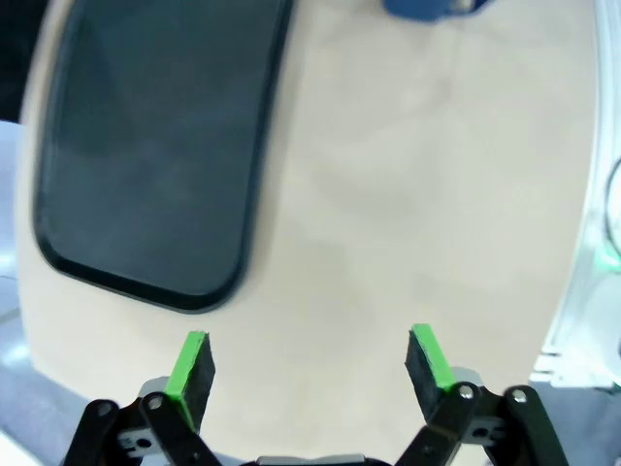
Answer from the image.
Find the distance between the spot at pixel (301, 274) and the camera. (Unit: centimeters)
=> 28.3
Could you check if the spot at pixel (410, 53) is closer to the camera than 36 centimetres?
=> yes
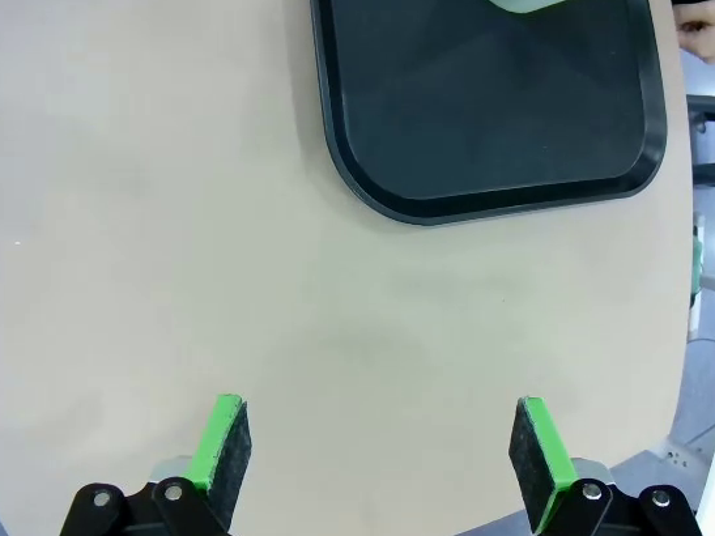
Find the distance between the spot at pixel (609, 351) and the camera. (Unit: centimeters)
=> 34.8
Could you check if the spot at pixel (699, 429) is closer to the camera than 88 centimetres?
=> no
